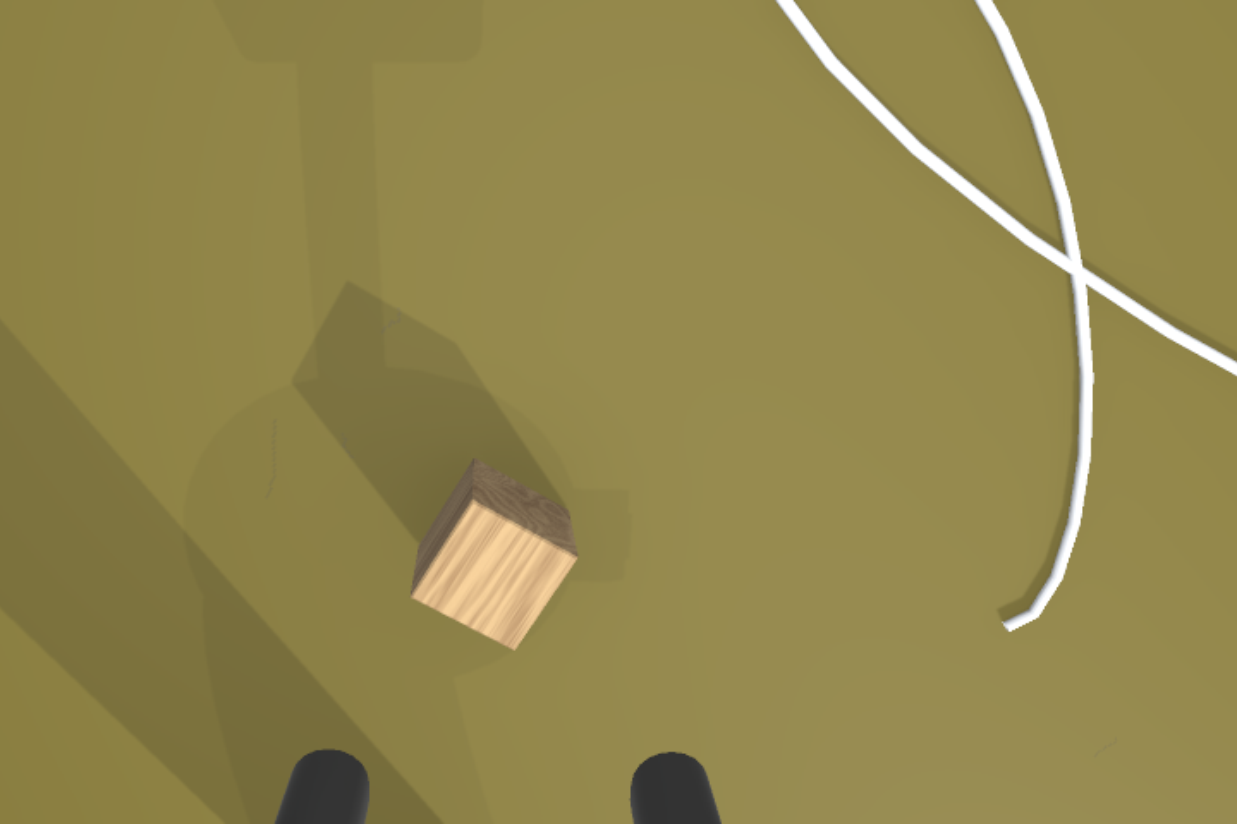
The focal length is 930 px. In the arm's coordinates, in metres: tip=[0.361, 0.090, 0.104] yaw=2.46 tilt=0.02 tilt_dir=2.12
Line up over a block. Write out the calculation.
Block: pixel (493, 555)
Spot straight below the gripper: (497, 581)
Error right in the image ≈ -0.001 m
Error up in the image ≈ 0.007 m
Image right, in the arm's axes = (cos(yaw), sin(yaw)) = (cos(2.46), sin(2.46)) = (-0.777, 0.630)
Image up, in the arm's axes = (-sin(yaw), cos(yaw)) = (-0.630, -0.777)
Move = error right * image right + error up * image up = -0.001 * (-0.777, 0.630) + 0.007 * (-0.630, -0.777) = (-0.004, -0.006) m
Target = tip + move = (0.361, 0.090) + (-0.004, -0.006) = (0.357, 0.084) m
Length of the move = sqrt((-0.004)^2 + (-0.006)^2) = 0.007 m
Lined up before moving (within 0.02 m)? 0.007 < 0.02, so yes
